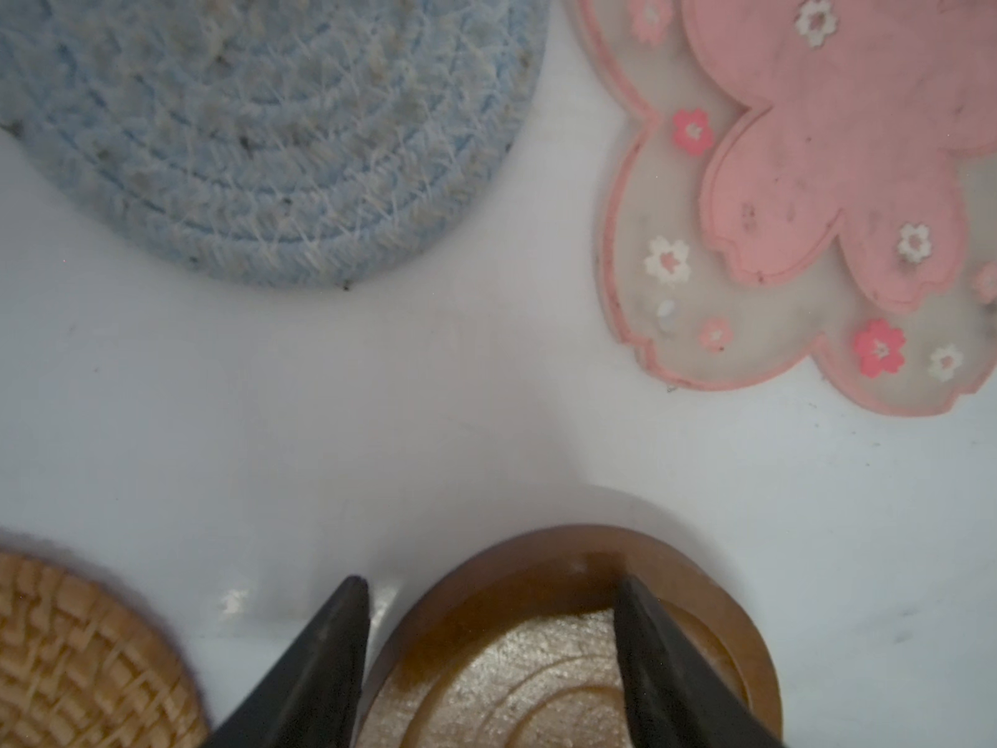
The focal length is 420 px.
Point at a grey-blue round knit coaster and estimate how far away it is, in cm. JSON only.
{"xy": [283, 138], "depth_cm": 8.1}
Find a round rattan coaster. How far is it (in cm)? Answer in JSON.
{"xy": [30, 664], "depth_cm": 8.5}
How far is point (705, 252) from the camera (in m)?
0.099
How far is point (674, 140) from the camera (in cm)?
9.5
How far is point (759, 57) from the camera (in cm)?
9.5
